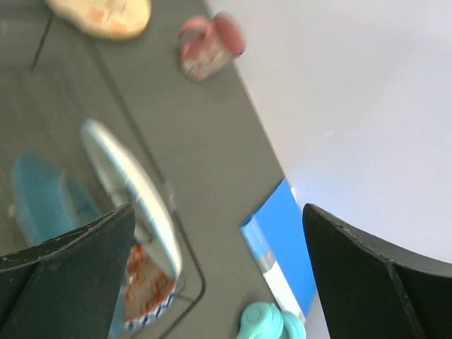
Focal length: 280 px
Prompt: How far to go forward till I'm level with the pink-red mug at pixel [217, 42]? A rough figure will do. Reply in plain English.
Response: Only counting the approach direction, the pink-red mug at pixel [217, 42] is forward of the fingertip plane by 43 centimetres.

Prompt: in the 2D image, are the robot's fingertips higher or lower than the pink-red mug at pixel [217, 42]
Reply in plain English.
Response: In the 2D image, the robot's fingertips appear lower than the pink-red mug at pixel [217, 42].

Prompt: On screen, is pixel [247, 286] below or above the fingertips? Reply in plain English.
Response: Pixel [247, 286] appears below the fingertips in the 2D image.

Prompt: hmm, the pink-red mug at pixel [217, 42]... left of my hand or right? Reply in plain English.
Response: Measured against the claw, the pink-red mug at pixel [217, 42] lies left.

